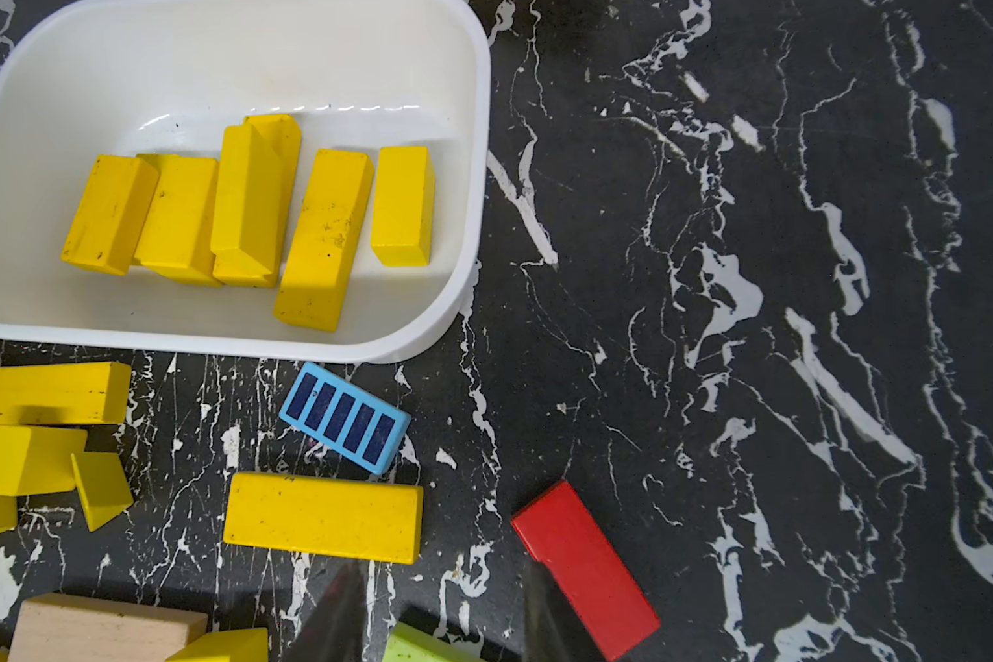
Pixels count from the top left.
Input: If you covered the half of the photo that does show the little light-blue striped block seen at (331, 410), which half would stay visible, left or right?
Output: right
Input: Were the yellow bar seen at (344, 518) exchanged with an item placed at the very middle of the picture, in which direction, left or right, would the item be carried?
Output: left
Input: If this image had been mistakenly mirrored left-to-right, on which side of the yellow bar would the red block seen at (556, 527) appear, left or right?
Output: left
Input: Would a hand coming straight in from the left edge of the frame pass the red block seen at (556, 527)'s horizontal position before reaching the little light-blue striped block seen at (331, 410)'s?
Output: no
